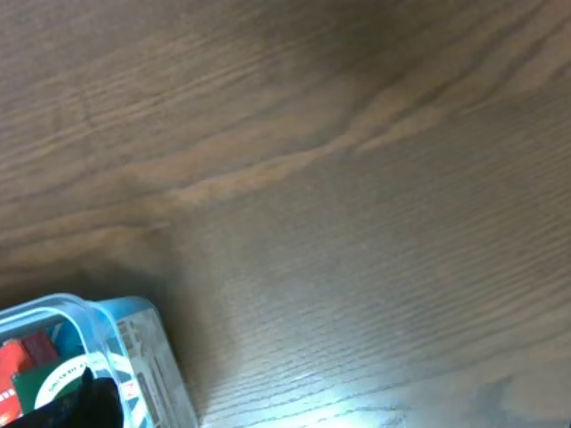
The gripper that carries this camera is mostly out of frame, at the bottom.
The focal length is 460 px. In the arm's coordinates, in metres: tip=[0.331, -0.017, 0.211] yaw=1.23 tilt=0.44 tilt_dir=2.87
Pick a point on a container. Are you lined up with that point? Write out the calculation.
Container: at (107, 331)
Going straight down, the gripper lands at: (358, 306)
Error right in the picture ≈ -0.138 m
Error up in the picture ≈ -0.008 m
Picture right, in the arm's axes = (cos(yaw), sin(yaw)) = (cos(1.23), sin(1.23)) = (0.334, 0.942)
Picture up, in the arm's axes = (-sin(yaw), cos(yaw)) = (-0.942, 0.334)
Move = error right × picture right + error up × picture up = -0.138 × (0.334, 0.942) + (-0.008) × (-0.942, 0.334) = (-0.039, -0.133) m
New position = tip + move = (0.331, -0.017) + (-0.039, -0.133) = (0.292, -0.150) m
Distance to move = √((-0.039)² + (-0.133)²) = 0.139 m
Lined up (within 0.02 m)? 0.139 ≥ 0.02, so no
